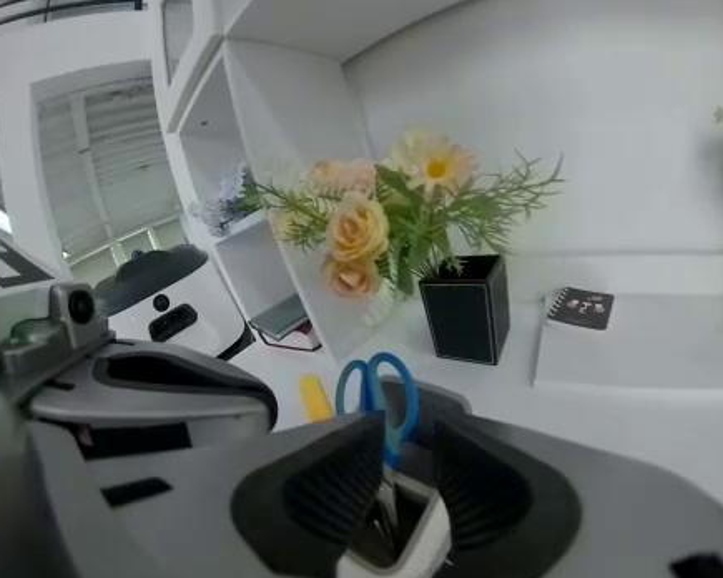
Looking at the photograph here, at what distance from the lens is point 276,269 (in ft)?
2.01

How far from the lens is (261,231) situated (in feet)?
1.90

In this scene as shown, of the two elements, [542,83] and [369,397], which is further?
[542,83]

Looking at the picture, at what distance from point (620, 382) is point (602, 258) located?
208 millimetres

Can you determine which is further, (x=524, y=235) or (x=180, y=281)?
(x=180, y=281)

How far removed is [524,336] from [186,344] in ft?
3.19

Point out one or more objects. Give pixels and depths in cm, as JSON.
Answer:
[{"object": "blue-handled steel scissors", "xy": [376, 387], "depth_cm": 17.2}, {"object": "short yellow marker-like stick", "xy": [314, 397], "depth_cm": 18.0}, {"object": "dark-rimmed pen holder", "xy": [442, 394], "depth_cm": 16.5}]

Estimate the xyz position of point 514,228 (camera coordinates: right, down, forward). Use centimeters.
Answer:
(24.9, -10.3, 35.8)

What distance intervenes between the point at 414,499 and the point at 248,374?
0.422 feet

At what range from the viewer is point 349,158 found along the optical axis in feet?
1.38

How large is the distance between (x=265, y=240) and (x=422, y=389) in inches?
20.80

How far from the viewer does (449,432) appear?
86mm

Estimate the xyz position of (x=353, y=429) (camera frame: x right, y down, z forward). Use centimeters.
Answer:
(-0.5, 5.4, 9.1)

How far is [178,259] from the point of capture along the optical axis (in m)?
0.81

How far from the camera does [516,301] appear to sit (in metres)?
0.38

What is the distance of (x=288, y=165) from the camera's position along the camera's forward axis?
33.7cm

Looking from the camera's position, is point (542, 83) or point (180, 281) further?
point (180, 281)

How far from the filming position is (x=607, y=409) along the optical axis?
0.513 feet
